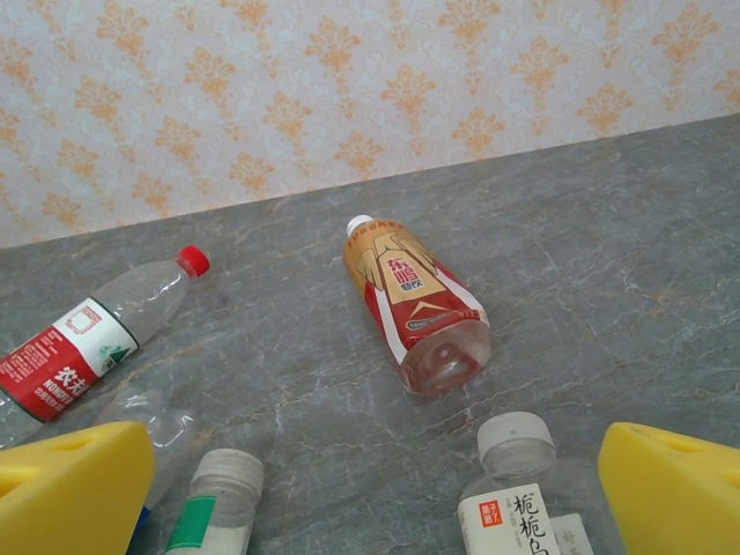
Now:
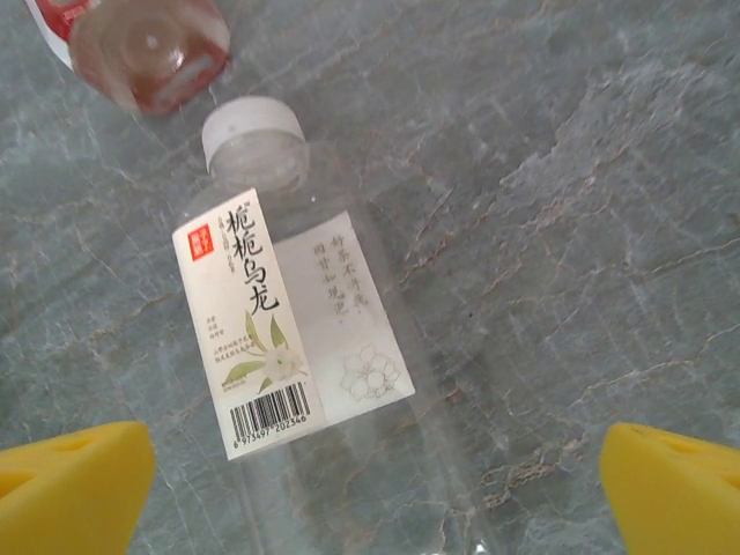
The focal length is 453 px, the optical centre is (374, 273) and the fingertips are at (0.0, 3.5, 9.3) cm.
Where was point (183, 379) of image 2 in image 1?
out of view
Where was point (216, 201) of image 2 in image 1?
[504, 485]
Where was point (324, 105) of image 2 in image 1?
[555, 421]
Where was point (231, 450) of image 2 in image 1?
out of view
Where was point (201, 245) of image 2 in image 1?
[491, 516]
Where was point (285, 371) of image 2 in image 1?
out of view
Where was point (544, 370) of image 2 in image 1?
out of view
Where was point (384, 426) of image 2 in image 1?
out of view
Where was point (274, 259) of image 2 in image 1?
[556, 546]
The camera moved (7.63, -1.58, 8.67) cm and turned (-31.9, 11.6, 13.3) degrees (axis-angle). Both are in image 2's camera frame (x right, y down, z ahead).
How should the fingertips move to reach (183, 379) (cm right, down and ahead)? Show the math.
Match in image 1: out of view, so can't triangulate
Estimated depth ≈ 19.2 cm
Right of the camera = (x - centre x) * depth / focal length = (183 - 374) * 19.2 / 453 = -8.1 cm
Down from the camera = (y - centre y) * depth / focal length = (379 - 273) * 19.2 / 453 = 4.5 cm
From the fingertips = (right, down, depth) - fingertips = (-8.1, 4.5, 19.2) - (0.0, 3.5, 9.3) = (-8.1, 1.0, 9.9) cm
Is that point where the fingertips would close? no
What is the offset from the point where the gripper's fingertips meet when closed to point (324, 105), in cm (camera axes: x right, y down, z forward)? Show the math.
Match in image 1: (555, 421)
Lens distortion: small
Corrected for the turn = (555, 421) rotated by (31.9, -11.6, -13.3) degrees = (452, 129)
Disparity in x = 452 - 324 = 128 px
Pixels from centre = 452 - 374 = 78 px
Depth = (focal length * move right - pixels from centre * move ahead) / disparity = (453 * 7.63 - 78 * 8.67) / 128 = (3456.39 - 676.26) / 128 = 2780.13 / 128 = 21.7 cm
Right of the camera = (x - centre x) * depth / focal length = (324 - 374) * 21.7 / 453 = -2.4 cm
Down from the camera = (y - centre y) * depth / focal length = (105 - 273) * 21.7 / 453 = -8.0 cm
From the fingertips = (right, down, depth) - fingertips = (-2.4, -8.0, 21.7) - (0.0, 3.5, 9.3) = (-2.4, -11.5, 12.4) cm
Is that point where the fingertips would close? no
